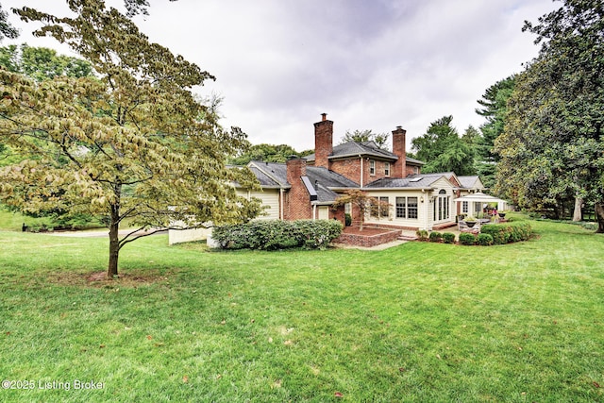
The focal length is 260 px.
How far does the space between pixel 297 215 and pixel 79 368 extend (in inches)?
519

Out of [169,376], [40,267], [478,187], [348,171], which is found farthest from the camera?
[478,187]

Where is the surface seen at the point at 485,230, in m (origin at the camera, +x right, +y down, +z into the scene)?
(9.83, 1.57, 14.18)

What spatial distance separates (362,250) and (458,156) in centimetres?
3215

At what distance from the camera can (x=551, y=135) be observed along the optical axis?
6340 millimetres

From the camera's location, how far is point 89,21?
527 cm

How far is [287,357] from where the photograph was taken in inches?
149

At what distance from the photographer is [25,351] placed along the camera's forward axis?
3.49 meters

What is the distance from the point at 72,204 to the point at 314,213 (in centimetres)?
1089

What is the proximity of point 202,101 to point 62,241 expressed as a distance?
20237mm

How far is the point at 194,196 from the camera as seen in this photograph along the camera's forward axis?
19.4 feet

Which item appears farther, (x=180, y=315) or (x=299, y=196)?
(x=299, y=196)

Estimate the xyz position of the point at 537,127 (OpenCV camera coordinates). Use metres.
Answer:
(6.39, -2.00, 7.19)

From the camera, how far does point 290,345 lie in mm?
4078

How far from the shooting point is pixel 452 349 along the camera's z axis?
4137mm

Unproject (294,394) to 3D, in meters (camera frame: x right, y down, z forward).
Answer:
(-0.08, 2.23, 3.07)

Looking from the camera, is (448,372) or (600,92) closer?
(448,372)

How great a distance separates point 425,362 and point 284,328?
2226 mm

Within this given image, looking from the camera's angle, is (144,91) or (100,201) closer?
(100,201)

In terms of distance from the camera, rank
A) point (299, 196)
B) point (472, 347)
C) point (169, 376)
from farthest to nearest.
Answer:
point (299, 196) → point (472, 347) → point (169, 376)

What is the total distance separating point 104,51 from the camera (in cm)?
570

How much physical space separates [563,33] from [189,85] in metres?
8.04

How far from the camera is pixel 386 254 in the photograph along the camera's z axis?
11594 millimetres
